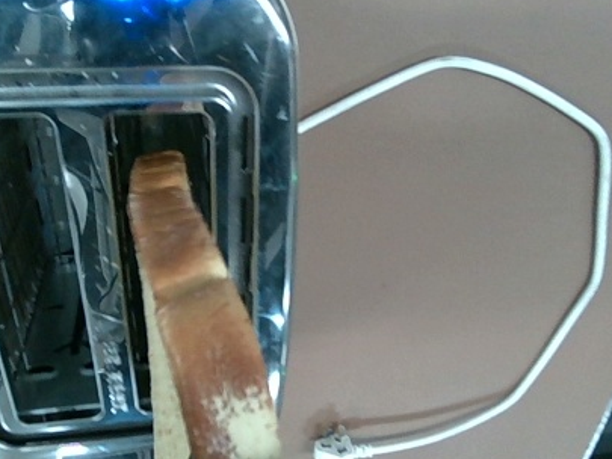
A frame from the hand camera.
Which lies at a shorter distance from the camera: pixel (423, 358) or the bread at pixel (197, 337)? the bread at pixel (197, 337)
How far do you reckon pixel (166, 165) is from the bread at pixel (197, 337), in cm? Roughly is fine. 9 cm
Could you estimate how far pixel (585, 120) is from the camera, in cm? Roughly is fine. 45 cm
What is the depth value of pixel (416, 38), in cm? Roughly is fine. 39 cm
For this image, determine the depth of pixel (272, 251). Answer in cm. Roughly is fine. 23 cm
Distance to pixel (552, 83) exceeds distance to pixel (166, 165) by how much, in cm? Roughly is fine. 24 cm
